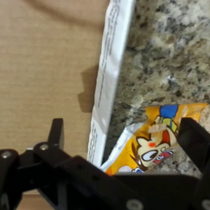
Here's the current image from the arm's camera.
Q: closer one? the surface at (23, 121) / the surface at (103, 16)
A: The surface at (103, 16)
Q: closer one? the shallow white-walled brown cardboard box @ (109, 76) / the surface at (188, 105)
A: The shallow white-walled brown cardboard box @ (109, 76)
Q: closer one? the surface at (74, 16) / the surface at (149, 50)
A: The surface at (74, 16)
Q: What's the depth of the surface at (65, 51) in this frame?
A: 5.9 inches
